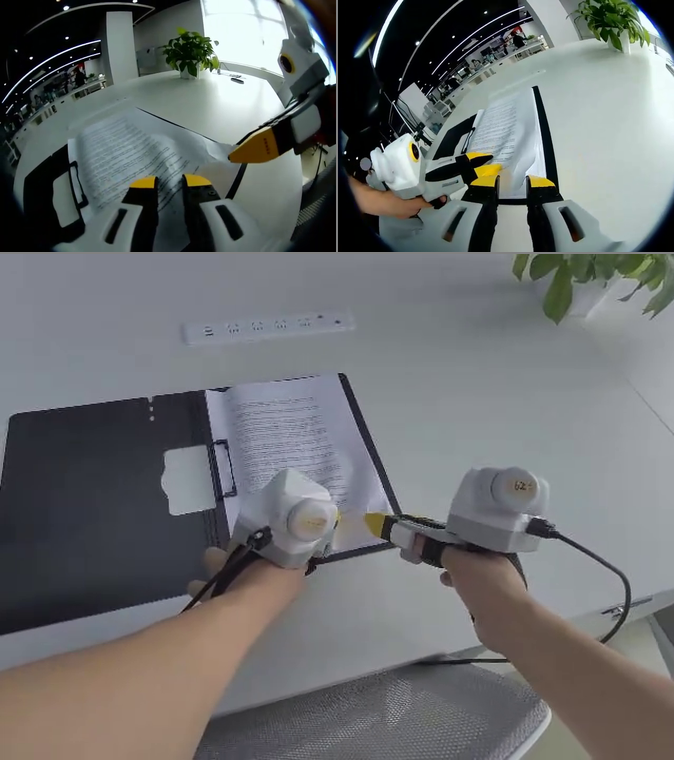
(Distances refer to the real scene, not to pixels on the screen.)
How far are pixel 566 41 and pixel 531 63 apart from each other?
2.313 metres

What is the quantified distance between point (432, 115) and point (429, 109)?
0.234 metres

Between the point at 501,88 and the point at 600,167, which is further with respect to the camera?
the point at 501,88

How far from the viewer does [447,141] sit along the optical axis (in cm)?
42.5

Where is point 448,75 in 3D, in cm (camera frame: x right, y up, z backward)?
(-312.3, 267.5, -448.9)

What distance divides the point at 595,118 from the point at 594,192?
12.2cm

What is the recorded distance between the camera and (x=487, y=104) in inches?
17.61

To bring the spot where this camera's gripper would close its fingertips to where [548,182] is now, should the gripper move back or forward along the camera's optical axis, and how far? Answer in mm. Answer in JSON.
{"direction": "back", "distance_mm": 38}

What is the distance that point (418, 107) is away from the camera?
3.135 m

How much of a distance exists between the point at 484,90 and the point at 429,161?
62.8 centimetres

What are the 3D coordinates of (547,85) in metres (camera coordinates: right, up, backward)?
(0.112, 0.130, -0.304)

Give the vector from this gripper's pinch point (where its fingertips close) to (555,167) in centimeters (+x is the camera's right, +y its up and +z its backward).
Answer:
(5.8, 0.9, -1.1)

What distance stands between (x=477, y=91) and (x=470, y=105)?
0.717ft

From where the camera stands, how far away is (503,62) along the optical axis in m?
2.049

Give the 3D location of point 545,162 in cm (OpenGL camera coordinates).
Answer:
(5.1, -4.9, -14.9)

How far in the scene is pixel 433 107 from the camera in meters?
2.939

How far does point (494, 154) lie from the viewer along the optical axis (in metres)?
0.203

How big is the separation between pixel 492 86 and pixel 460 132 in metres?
0.365

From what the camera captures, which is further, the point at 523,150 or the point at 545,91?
the point at 545,91

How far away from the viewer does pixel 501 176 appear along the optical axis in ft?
0.522

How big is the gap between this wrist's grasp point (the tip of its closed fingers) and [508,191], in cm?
2.8

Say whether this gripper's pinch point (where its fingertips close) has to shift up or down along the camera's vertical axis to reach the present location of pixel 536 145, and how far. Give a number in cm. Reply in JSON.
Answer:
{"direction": "up", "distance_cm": 3.5}

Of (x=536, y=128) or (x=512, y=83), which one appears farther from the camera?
(x=512, y=83)

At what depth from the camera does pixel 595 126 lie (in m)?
0.139

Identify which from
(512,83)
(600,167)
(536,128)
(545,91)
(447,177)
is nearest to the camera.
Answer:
(600,167)

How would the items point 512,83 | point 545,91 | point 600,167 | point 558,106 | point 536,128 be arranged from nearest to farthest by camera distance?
point 600,167 → point 536,128 → point 558,106 → point 545,91 → point 512,83

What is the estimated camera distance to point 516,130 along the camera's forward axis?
0.722ft
